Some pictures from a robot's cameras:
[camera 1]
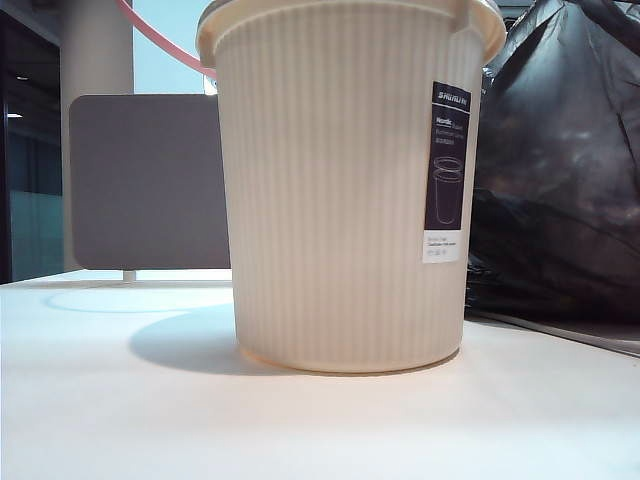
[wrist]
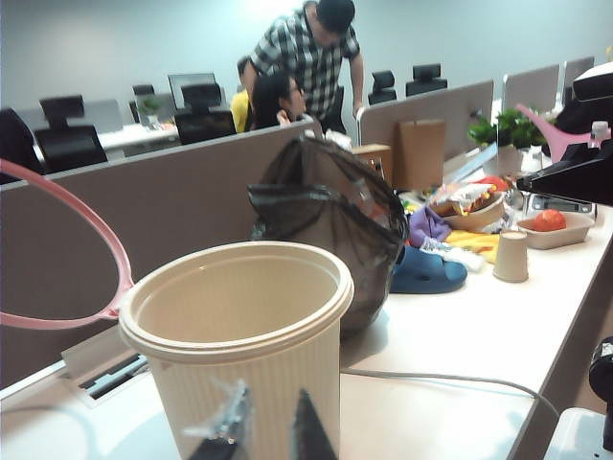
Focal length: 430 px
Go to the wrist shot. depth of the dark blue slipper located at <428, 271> 94.7 centimeters
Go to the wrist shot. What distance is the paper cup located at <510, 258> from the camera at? 94.0 centimeters
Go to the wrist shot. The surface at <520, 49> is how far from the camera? 455.6 centimeters
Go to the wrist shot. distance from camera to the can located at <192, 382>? 40.0 centimeters
